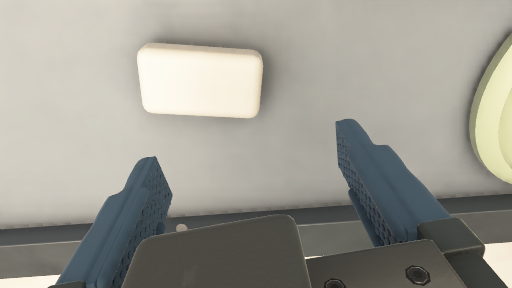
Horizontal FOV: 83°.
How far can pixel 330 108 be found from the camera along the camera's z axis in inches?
10.07

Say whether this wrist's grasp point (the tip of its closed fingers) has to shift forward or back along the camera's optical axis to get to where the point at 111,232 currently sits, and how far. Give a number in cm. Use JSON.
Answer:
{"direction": "back", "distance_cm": 5.0}

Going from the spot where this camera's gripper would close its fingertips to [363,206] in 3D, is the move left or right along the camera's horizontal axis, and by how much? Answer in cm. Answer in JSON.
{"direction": "right", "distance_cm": 5.0}

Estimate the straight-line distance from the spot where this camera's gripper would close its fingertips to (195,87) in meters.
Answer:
0.083

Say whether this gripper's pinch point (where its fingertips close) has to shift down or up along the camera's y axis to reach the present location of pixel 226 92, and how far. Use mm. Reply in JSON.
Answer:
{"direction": "up", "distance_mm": 47}

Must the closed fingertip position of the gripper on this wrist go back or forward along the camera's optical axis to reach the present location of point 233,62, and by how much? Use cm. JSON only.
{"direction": "forward", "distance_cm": 4.5}

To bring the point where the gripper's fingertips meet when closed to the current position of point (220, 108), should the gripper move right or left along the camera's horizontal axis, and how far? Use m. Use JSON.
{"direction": "left", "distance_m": 0.023}

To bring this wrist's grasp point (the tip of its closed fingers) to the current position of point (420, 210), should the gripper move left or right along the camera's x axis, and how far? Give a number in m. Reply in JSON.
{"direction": "right", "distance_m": 0.054}

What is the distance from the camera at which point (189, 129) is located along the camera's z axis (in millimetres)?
260

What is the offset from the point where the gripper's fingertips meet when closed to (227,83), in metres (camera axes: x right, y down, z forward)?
(-0.017, -0.053, 0.052)

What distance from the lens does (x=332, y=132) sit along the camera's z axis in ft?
0.879

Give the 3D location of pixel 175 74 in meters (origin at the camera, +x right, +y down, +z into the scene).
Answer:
(-0.057, -0.049, 0.205)

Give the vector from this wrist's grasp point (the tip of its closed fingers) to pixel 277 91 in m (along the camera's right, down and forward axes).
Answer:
(0.022, -0.053, 0.088)

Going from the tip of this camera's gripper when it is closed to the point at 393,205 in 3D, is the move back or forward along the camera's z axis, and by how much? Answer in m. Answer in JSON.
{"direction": "back", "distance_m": 0.065}

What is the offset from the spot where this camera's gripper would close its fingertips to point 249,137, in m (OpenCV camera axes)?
(-0.002, -0.015, 0.109)

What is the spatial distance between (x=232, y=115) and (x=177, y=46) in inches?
2.50

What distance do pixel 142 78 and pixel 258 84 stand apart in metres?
0.083

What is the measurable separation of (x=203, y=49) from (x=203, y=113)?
0.153 feet

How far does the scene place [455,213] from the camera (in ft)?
0.963

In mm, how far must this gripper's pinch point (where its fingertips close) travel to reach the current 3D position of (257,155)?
119
